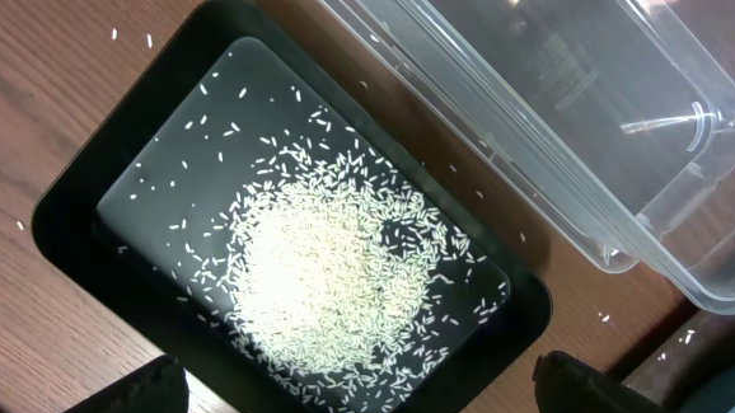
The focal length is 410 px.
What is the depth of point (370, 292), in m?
0.281
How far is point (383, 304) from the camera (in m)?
0.283
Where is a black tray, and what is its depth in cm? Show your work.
Location: (73, 240)
Edges: (118, 106), (474, 396)
Span in pixels = √((474 − 118)² + (396 − 106)²) = 459 px
True span ≈ 27.8 cm
Depth = focal length × true span ÷ span in pixels = 410 × 27.8 ÷ 459 = 24.8 cm
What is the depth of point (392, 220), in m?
0.273
